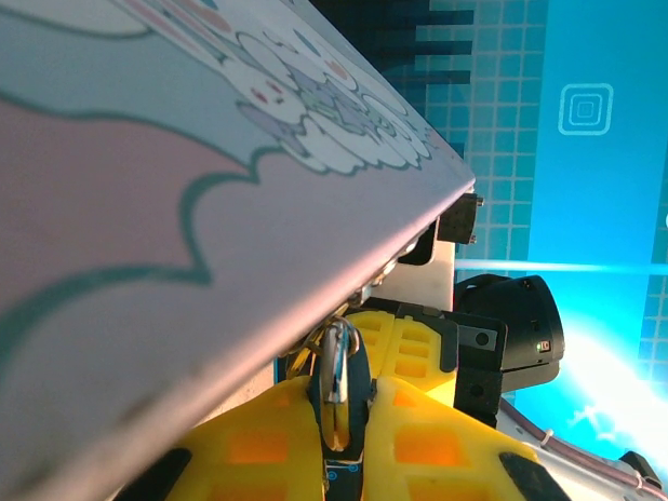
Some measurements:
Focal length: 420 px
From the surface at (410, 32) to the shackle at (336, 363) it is 0.67 meters.
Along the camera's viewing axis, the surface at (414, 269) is 0.21 meters out.
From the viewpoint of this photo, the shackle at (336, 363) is 0.08 meters away.
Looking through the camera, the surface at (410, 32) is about 0.64 meters away.
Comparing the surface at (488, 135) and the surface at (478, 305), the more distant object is the surface at (488, 135).
